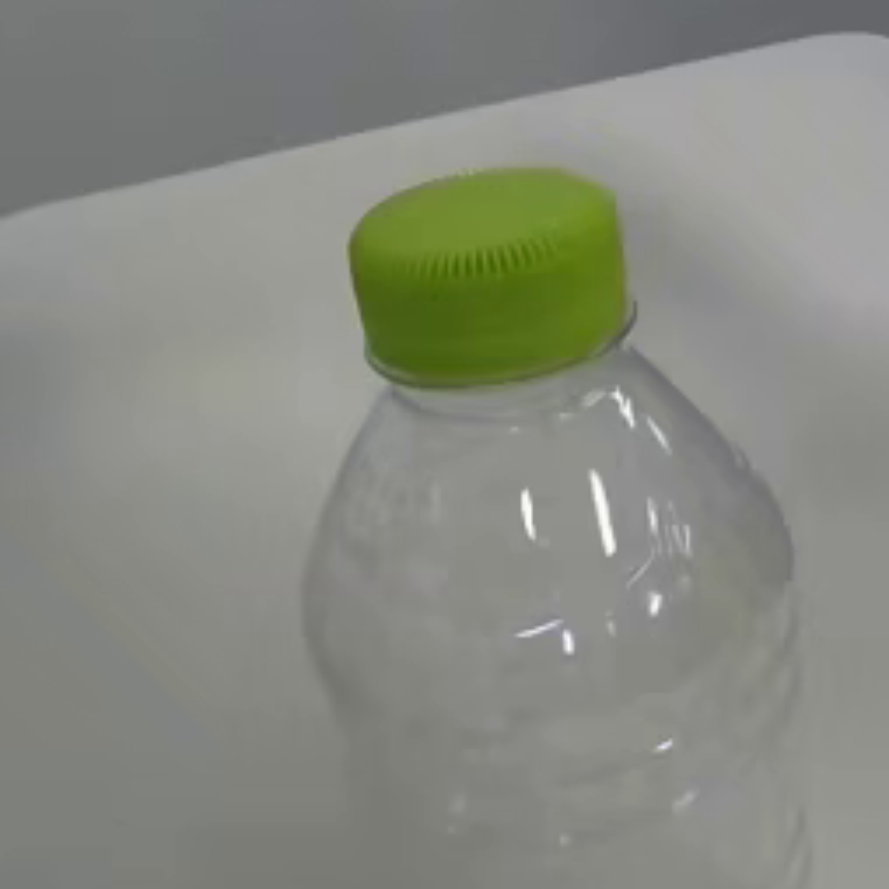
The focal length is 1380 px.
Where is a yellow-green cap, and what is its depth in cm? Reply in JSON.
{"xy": [495, 271], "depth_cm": 14.4}
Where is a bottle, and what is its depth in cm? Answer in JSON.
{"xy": [561, 659], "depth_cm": 15.5}
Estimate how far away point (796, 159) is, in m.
0.76
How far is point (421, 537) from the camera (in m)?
0.16
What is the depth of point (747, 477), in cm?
17.4
